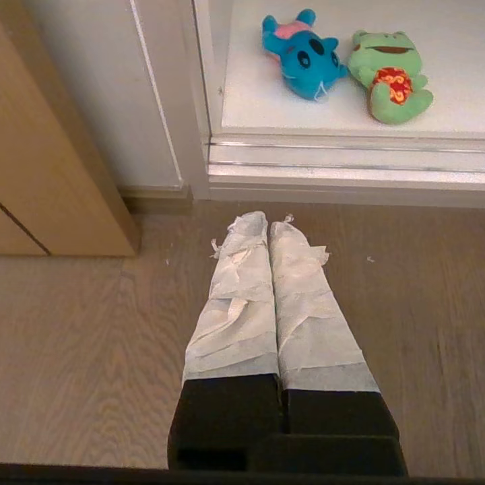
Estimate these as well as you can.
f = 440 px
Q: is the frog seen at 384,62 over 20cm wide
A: no
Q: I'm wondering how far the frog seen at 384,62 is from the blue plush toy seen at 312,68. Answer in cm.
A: ~12.6cm
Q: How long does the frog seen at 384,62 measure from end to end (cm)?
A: ~17.7cm
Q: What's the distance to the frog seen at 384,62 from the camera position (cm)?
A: ~76.3cm
